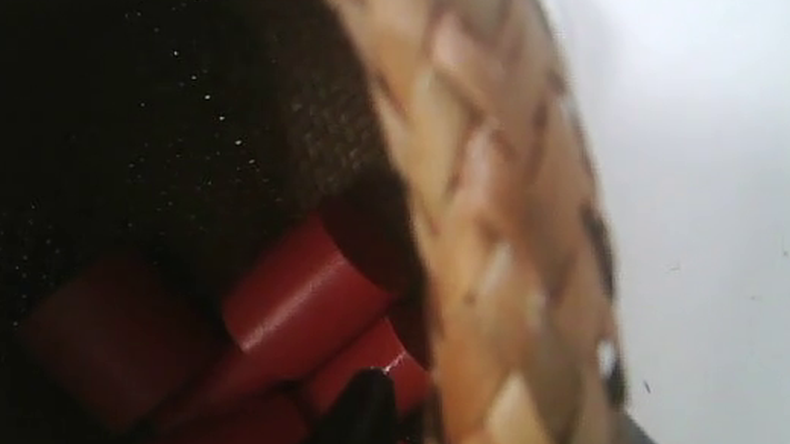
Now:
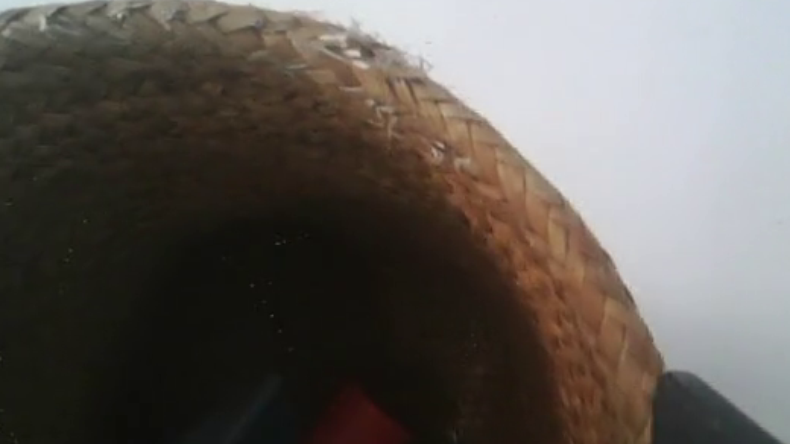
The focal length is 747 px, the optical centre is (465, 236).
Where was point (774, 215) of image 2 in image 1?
out of view
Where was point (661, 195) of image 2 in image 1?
out of view
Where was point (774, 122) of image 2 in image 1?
out of view
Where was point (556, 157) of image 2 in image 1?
out of view
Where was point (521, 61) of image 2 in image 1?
out of view
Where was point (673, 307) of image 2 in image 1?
[736, 96]
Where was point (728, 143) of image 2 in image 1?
out of view
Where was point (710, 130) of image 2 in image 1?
out of view
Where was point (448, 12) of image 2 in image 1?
out of view
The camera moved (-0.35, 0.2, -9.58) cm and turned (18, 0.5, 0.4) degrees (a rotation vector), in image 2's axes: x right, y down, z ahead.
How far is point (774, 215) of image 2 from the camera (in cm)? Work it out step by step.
Same point in image 1: out of view, so can't triangulate
Estimated depth ≈ 44.3 cm
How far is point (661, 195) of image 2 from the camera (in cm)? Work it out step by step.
Same point in image 1: out of view, so can't triangulate
Estimated depth ≈ 44.4 cm
